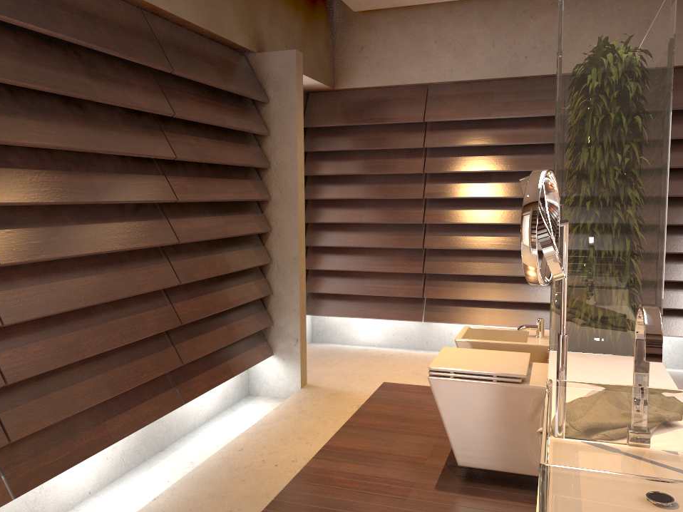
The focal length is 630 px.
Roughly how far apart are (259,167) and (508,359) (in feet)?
6.25

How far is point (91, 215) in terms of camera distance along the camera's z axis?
7.97ft

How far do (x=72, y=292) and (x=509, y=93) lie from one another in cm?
345

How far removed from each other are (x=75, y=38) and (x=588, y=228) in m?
1.90

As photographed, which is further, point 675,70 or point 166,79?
point 675,70

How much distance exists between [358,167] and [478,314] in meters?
1.45

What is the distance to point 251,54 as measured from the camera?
3733 mm

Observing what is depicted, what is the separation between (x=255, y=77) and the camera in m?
3.72

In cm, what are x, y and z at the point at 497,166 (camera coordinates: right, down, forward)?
(113, -65, 458)

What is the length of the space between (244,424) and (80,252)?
60.3 inches

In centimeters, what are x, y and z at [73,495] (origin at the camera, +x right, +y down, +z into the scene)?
(-107, 96, 251)

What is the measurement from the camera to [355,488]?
2.50 metres

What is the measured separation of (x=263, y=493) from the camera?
8.12 ft

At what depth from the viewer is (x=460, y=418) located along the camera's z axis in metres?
2.52

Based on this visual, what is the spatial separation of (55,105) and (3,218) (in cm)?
48

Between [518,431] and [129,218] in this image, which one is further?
[129,218]

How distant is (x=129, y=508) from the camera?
2.50 m

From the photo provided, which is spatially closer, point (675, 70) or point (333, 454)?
point (333, 454)

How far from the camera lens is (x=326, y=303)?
5156 mm

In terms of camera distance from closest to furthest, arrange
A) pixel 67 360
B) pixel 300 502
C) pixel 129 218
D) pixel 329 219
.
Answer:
pixel 67 360 < pixel 300 502 < pixel 129 218 < pixel 329 219

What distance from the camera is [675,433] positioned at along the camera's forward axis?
1.13 m

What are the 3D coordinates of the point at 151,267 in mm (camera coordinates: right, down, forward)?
(-830, 48, 2752)

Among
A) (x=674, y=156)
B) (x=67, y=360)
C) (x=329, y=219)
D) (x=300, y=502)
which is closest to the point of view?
(x=67, y=360)
